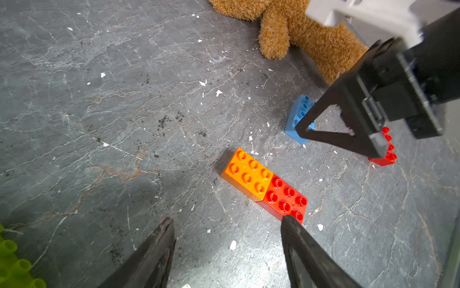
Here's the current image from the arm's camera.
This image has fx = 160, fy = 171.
Is the shortest distance from the orange brick at (245,173) to the gripper's pointing ray greater than 50 mm? True or false? false
In screen terms, is the orange brick at (245,173) up or down from the blue brick at (302,104)? down
The blue brick at (302,104) must be brought in line with the gripper. Does it move left or right in the image? left
Would the gripper fingertips overshoot the blue brick at (302,104) given a forward move of 320 mm? True or false? true
Moving forward 100 mm, would the gripper's fingertips stop short of the orange brick at (245,173)? True or false? false
